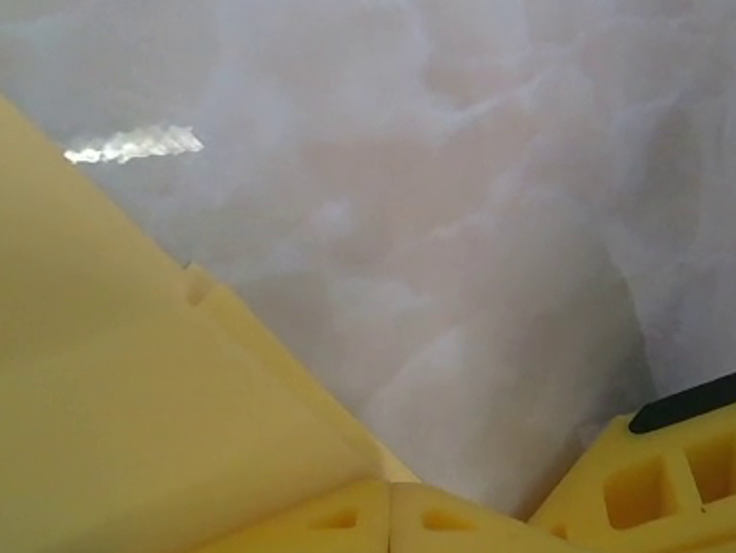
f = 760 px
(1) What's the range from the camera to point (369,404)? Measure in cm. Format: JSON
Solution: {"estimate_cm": 9.4}
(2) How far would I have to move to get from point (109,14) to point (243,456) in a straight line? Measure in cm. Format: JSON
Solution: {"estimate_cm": 4.4}
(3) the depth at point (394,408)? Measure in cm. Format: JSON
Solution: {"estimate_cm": 9.7}
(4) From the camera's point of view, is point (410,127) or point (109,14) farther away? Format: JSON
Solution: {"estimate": "point (410,127)"}
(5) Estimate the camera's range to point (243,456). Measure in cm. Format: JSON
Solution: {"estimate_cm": 7.8}
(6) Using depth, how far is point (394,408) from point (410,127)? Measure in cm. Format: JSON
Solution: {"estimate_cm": 3.6}
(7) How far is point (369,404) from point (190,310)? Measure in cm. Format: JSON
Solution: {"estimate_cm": 3.1}
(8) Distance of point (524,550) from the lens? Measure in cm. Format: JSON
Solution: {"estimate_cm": 7.4}
